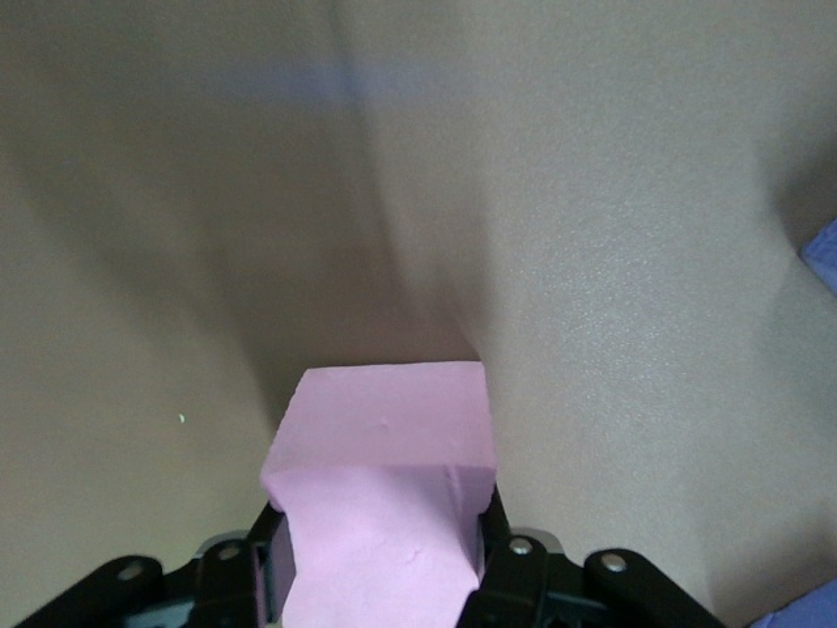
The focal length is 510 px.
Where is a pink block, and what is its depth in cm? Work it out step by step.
Position in the image: (379, 470)
Edge pixels: (270, 495), (489, 495)
Size in pixels = 489 - 270 = 219 px
Real size ~ 5.5 cm
Depth = focal length * real size / size in pixels = 510 * 5.5 / 219 = 12.8 cm
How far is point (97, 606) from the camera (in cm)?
9.5
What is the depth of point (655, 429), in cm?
18.5
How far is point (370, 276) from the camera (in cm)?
17.0
